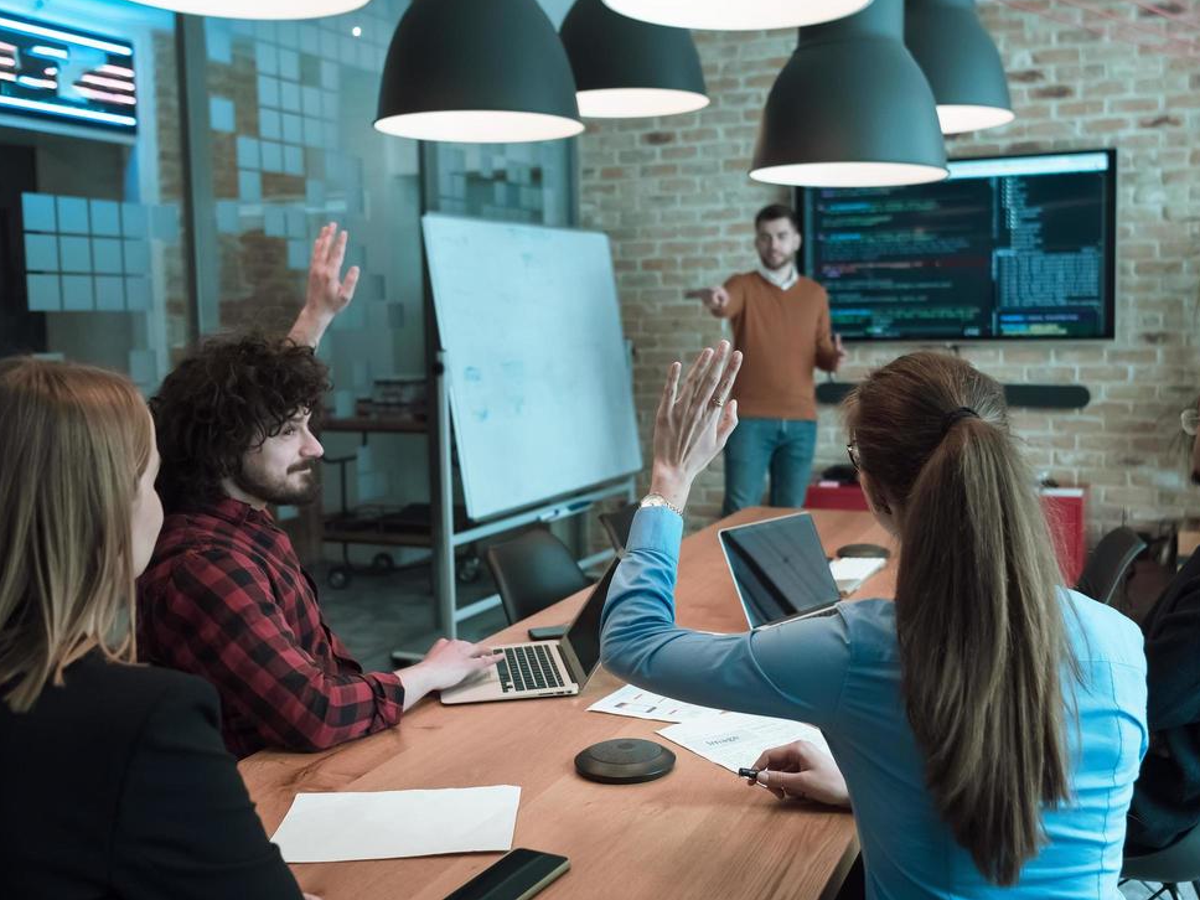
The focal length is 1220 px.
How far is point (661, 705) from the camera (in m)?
2.082
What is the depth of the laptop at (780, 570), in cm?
262.2
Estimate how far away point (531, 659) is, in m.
2.240
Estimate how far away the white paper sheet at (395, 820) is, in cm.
158.7
